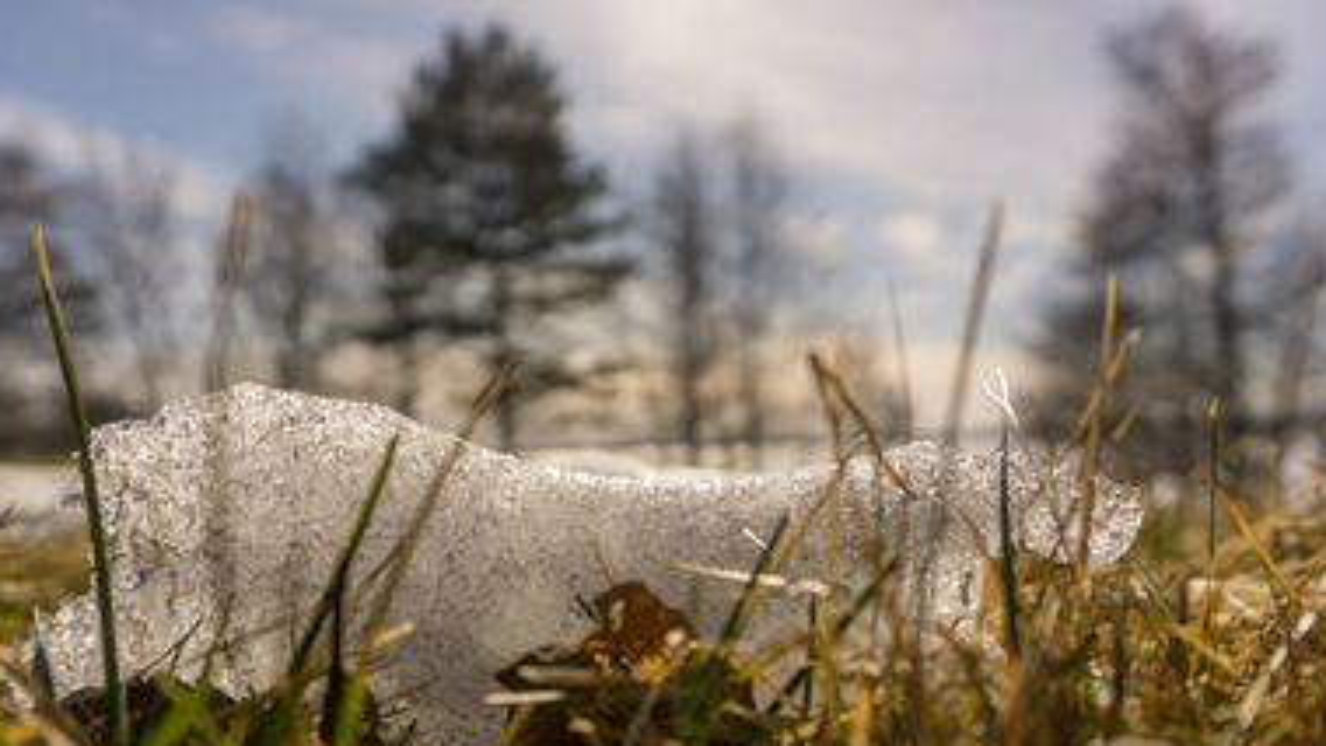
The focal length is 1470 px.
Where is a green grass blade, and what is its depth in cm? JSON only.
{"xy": [89, 499], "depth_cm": 24.6}
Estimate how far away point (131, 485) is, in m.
0.281
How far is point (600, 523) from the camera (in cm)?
28.2
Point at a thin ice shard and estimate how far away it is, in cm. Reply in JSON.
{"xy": [481, 555], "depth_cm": 27.8}
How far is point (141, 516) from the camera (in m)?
0.281
